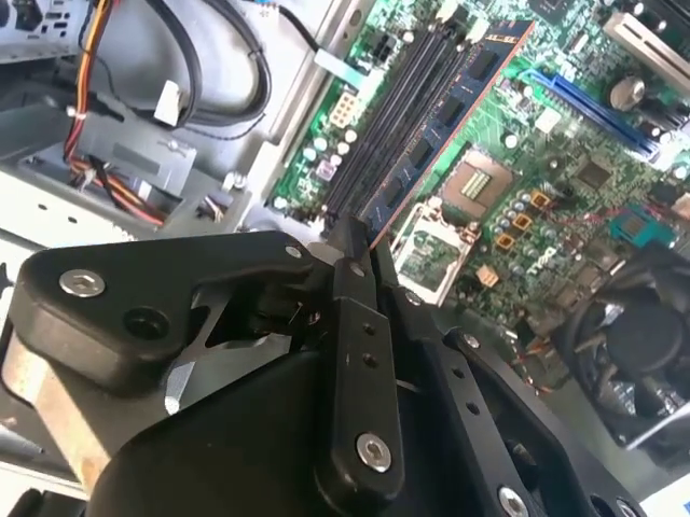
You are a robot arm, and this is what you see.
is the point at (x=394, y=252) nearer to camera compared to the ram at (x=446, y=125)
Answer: no
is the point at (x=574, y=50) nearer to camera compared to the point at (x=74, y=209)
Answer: no
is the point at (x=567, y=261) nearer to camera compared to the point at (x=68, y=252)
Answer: no
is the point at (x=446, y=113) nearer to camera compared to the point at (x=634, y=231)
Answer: yes
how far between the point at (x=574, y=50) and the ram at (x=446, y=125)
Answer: 17.5 cm
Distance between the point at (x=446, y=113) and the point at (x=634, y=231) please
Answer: 22.7 cm
